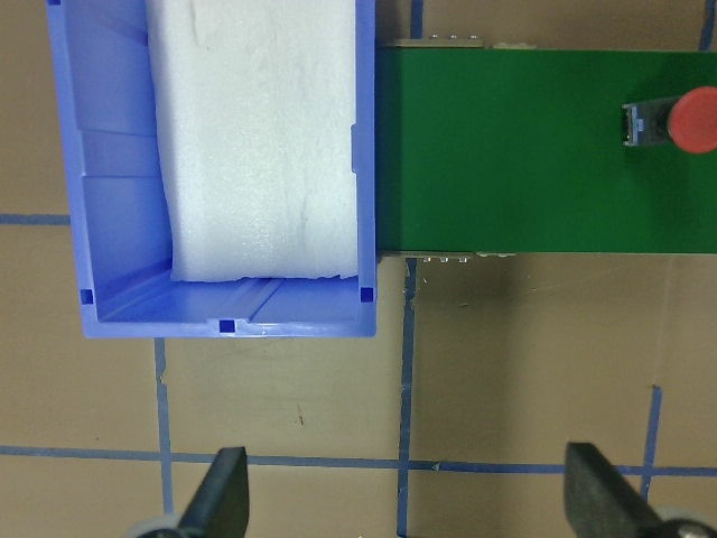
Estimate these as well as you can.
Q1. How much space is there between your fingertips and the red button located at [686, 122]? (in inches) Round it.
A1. 11 inches

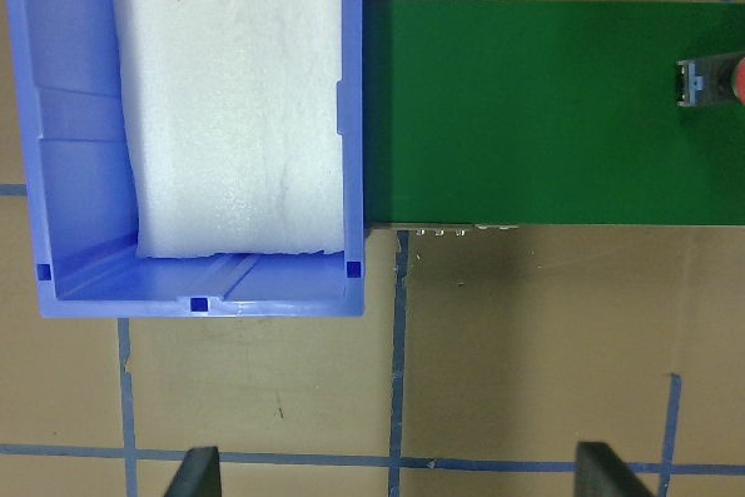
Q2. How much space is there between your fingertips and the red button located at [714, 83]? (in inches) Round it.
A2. 13 inches

